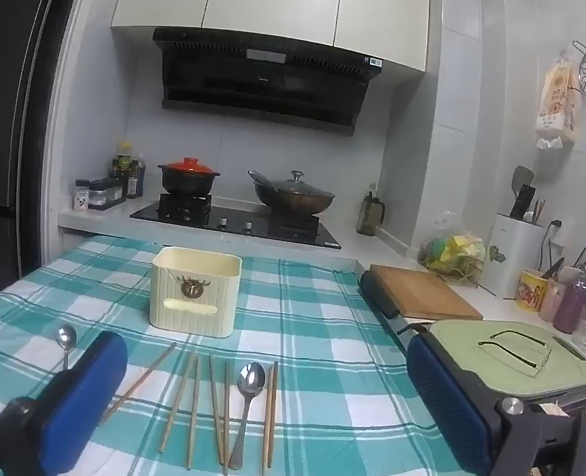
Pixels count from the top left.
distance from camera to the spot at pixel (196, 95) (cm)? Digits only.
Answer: 131.5
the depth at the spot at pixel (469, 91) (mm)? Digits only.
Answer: 1043
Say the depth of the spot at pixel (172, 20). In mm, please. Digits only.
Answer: 999
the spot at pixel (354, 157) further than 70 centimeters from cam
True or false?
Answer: true
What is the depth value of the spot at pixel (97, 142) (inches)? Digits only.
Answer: 45.0
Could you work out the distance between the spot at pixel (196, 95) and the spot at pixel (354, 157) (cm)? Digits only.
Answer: 76.9
